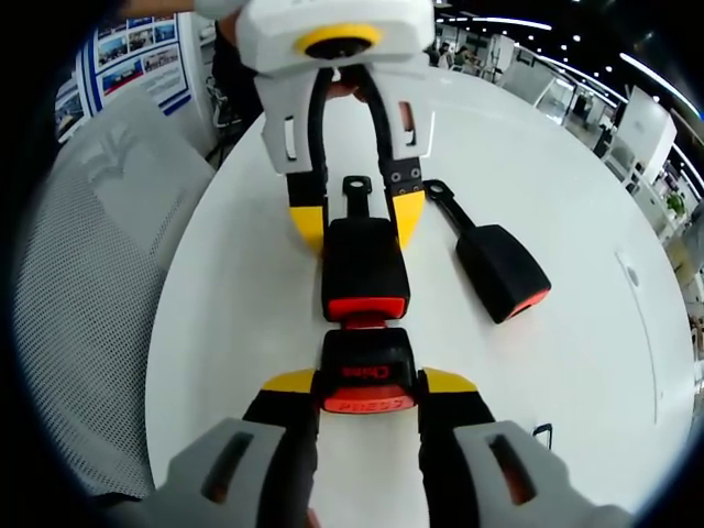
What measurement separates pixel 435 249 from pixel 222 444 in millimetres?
182

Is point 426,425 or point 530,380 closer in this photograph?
point 426,425

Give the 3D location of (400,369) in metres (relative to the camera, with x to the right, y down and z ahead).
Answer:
(0.020, 0.049, 0.106)

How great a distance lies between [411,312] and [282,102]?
0.496ft

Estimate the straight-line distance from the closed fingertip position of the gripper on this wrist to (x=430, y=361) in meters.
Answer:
0.041

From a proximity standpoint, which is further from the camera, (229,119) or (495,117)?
(229,119)

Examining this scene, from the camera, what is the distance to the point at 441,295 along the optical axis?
157 millimetres

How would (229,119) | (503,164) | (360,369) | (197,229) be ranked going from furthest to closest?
(229,119)
(503,164)
(197,229)
(360,369)

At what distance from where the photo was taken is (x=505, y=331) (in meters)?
0.141

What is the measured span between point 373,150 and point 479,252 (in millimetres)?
194

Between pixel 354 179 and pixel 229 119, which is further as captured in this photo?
pixel 229 119

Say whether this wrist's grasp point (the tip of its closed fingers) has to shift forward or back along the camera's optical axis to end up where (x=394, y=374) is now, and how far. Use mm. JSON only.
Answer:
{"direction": "back", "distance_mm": 21}

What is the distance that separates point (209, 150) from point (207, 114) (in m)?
0.359

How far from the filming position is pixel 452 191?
21.2 centimetres

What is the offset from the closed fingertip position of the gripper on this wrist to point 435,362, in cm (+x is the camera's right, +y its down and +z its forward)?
(4.3, -0.4, 0.6)

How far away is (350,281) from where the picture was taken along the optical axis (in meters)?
0.128

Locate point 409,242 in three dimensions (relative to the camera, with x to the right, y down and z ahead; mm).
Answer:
(40, -22, 183)

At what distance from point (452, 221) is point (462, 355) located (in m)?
0.118

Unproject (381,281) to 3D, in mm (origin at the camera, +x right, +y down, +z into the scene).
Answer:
(12, 6, 129)

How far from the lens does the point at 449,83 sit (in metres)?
0.661

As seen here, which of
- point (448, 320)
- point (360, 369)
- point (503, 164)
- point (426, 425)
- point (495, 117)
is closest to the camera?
point (426, 425)

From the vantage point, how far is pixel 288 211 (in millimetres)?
202

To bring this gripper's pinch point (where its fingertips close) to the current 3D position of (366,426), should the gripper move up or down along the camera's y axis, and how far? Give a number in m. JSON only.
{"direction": "down", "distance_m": 0.027}

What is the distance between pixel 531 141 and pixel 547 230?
355 millimetres

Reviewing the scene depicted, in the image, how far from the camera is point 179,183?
0.681 feet

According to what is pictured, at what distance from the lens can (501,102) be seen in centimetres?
58.1

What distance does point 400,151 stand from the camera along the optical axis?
11.6 cm
